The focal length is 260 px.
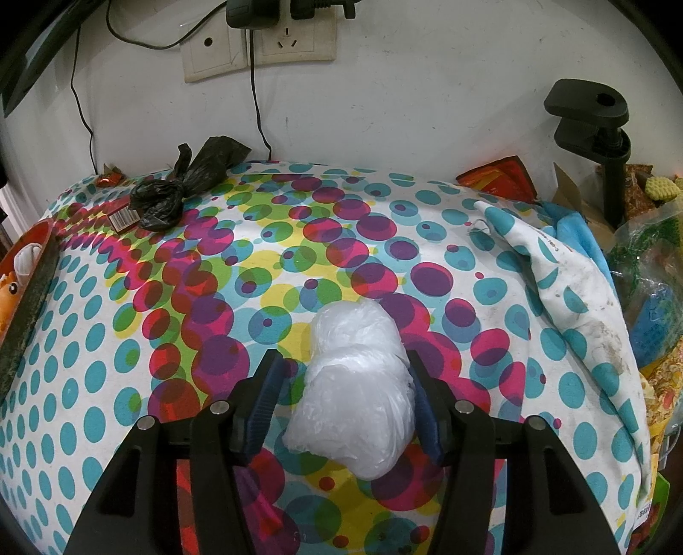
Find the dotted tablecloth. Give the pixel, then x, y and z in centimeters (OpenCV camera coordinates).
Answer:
(127, 384), at (-12.7, 5.7, 11.1)

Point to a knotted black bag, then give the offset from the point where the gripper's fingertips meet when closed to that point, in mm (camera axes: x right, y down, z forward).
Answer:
[179, 192], offset (-150, -127, 69)

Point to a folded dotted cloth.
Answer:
[572, 290]

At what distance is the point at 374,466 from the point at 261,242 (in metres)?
0.16

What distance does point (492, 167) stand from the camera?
0.21m

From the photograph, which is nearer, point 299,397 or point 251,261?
point 299,397

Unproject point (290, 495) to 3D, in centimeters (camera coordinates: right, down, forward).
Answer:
(-2.1, 8.8, 8.6)

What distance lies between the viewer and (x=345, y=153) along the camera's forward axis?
0.25 meters

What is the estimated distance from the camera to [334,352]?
97 mm

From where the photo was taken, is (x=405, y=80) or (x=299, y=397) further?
(x=405, y=80)

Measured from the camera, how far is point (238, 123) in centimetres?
23.2

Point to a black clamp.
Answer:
[598, 127]

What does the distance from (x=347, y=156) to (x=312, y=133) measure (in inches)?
1.75

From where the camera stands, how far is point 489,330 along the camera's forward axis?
13.3 centimetres

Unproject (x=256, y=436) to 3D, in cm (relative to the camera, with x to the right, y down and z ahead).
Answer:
(-2.7, 4.6, 7.1)

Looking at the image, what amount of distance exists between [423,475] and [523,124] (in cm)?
29.4

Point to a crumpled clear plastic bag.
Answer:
(358, 397)

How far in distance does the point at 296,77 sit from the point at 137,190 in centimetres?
17.9

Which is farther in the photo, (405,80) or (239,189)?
(239,189)

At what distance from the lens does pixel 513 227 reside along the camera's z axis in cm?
14.4

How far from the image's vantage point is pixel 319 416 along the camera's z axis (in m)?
0.08

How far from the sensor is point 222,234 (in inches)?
7.43

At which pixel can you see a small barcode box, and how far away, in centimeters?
(124, 217), 19.1 centimeters
